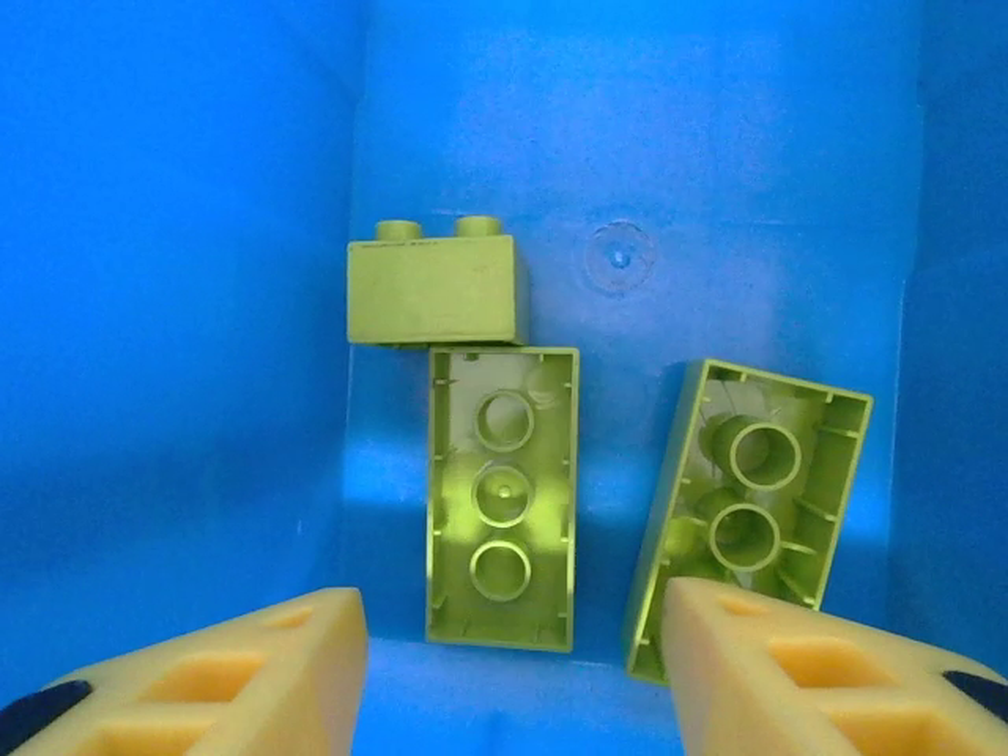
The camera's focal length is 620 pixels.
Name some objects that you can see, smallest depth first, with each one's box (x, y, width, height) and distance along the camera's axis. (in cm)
1. green toy brick: [346, 216, 182, 129], 11.3 cm
2. green toy brick: [624, 359, 249, 323], 12.0 cm
3. green toy brick: [427, 348, 153, 304], 13.4 cm

